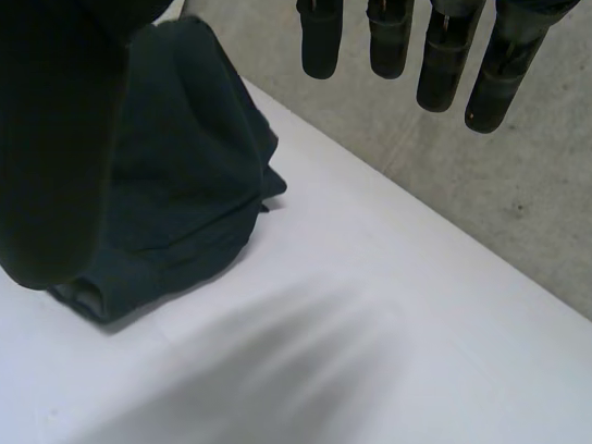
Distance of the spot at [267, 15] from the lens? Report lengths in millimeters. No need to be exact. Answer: 823
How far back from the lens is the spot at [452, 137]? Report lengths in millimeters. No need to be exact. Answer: 664
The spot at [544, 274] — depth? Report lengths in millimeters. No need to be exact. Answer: 615
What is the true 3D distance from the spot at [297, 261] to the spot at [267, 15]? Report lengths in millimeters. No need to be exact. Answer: 632
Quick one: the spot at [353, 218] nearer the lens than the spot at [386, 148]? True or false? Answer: True
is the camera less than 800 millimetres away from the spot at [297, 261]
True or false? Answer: True
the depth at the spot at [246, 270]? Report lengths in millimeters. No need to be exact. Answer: 321
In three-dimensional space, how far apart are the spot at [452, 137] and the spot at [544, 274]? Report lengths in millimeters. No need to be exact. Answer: 246
